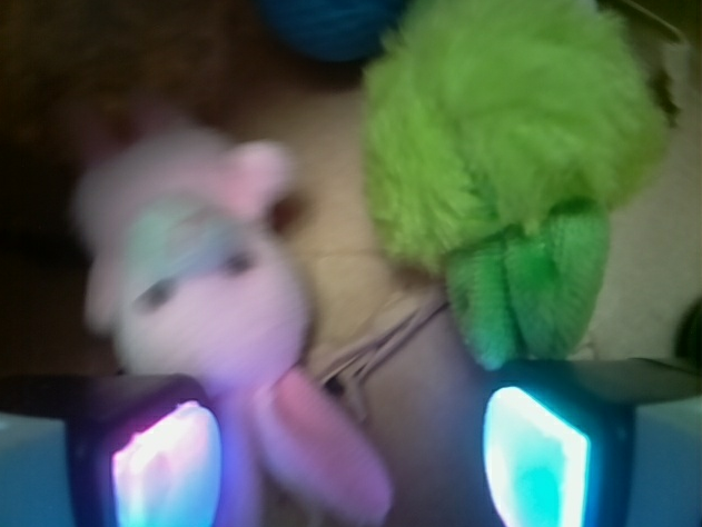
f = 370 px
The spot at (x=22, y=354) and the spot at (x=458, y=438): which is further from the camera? the spot at (x=22, y=354)
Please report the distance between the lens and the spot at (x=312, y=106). roughly 95 millimetres
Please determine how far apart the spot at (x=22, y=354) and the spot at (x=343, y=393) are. roughly 107 millimetres
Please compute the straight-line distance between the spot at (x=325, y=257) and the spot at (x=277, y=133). roughly 36 millimetres
